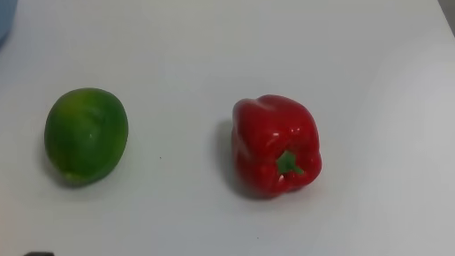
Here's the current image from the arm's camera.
Query: The pepper: how wide in centimeters? Number only.
Result: 7.1
Query: For this image, determine the depth of the pepper. (Unit: centimeters) Number only.
Result: 41.4
